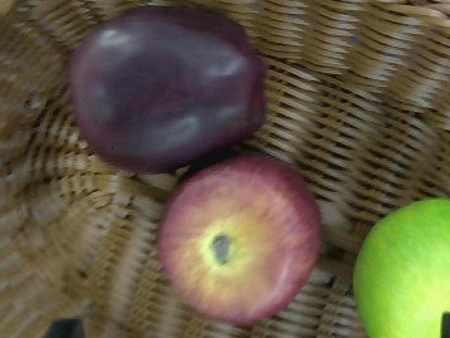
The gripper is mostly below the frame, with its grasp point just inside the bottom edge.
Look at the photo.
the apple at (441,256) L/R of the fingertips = Right.
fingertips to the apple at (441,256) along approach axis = 7.8 centimeters.
